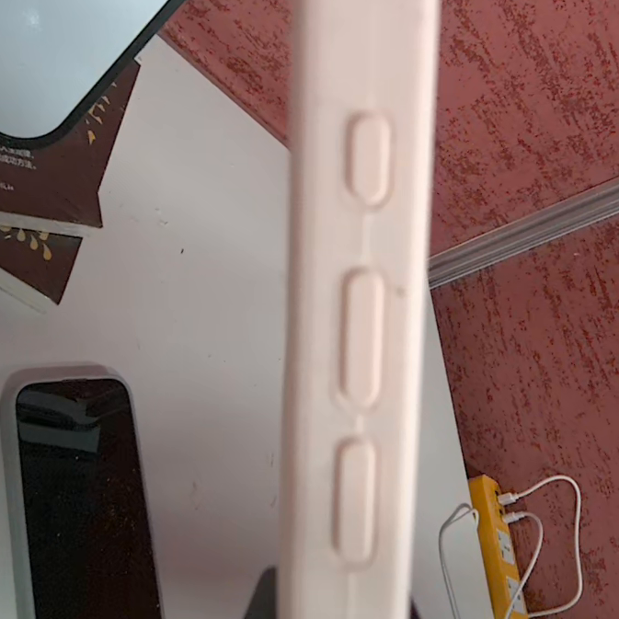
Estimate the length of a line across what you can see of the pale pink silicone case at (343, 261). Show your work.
Real size ~ 1.1 cm
Opposite edges: (291, 260), (426, 264)
Apparent size = sqrt((426 - 291)**2 + (264 - 260)**2) = 135 px
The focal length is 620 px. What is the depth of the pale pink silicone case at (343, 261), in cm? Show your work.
Depth = focal length * real size / apparent size = 620 * 1.1 / 135 = 5.1 cm
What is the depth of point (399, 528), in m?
0.054
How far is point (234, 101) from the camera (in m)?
0.647
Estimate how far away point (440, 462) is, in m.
0.718
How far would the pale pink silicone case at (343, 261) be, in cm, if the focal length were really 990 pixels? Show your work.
Depth = focal length * real size / apparent size = 990 * 1.1 / 135 = 8.1 cm
